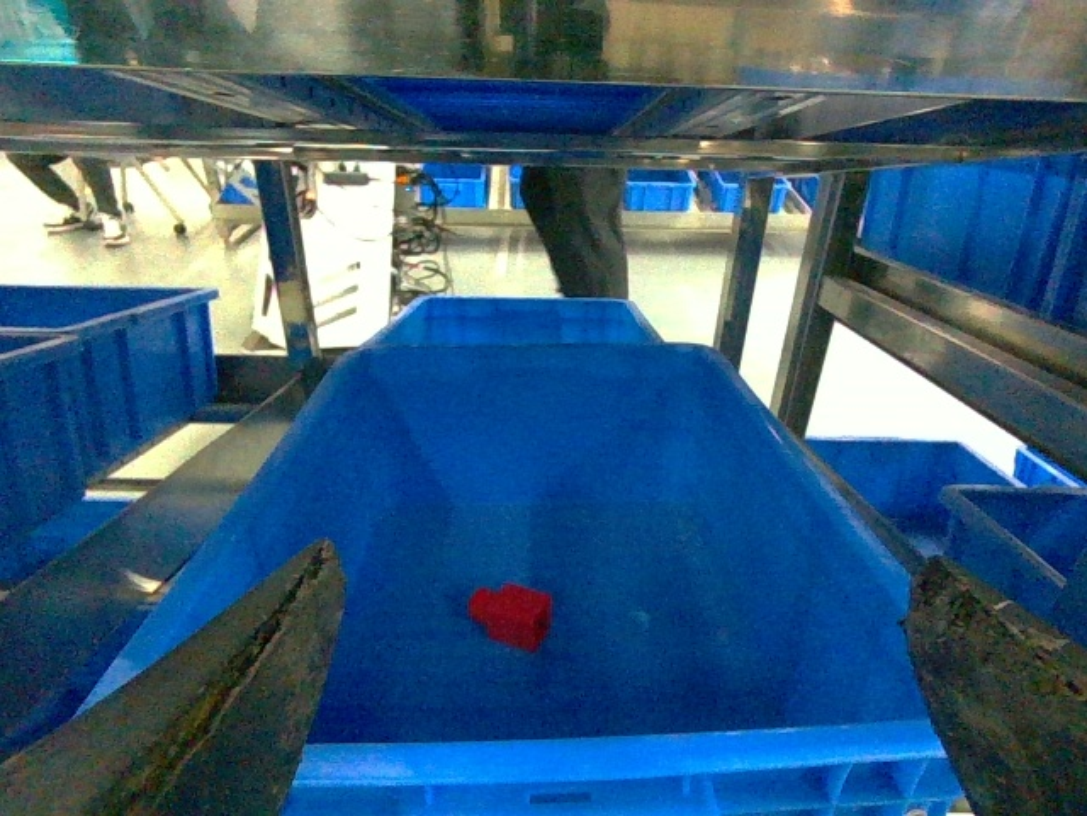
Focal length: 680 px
Does the blue box at (145, 381) need to move down or up in the image so that it reaches the red block at (515, 612)?
[A] up
[B] down
-> [B]
Which horizontal direction should the dark blue crate at (43, 475) be moved so that it is in the centre of the image, not off to one side?
[A] left
[B] right
-> [B]
If the red block at (515, 612) had to go to where the dark blue crate at (43, 475) is, what would the move be in the camera's left/right, up/down and forward/back directions?
[A] right 46 centimeters, down 9 centimeters, forward 16 centimeters
[B] left 46 centimeters, down 9 centimeters, forward 16 centimeters
[C] left 46 centimeters, up 9 centimeters, forward 16 centimeters
[D] right 46 centimeters, up 9 centimeters, forward 16 centimeters
-> [C]
Considering the gripper fingers open to 6 centimeters, is the red block at (515, 612) too wide to fit between them?
[A] Yes
[B] No
-> [B]
Which way must the blue box at (145, 381) move to reach the red block at (515, 612), left or right?
[A] left
[B] right
-> [B]
which direction in depth does the blue box at (145, 381) travel to get to the red block at (515, 612): farther from the camera or closer to it?
[A] farther
[B] closer
-> [B]
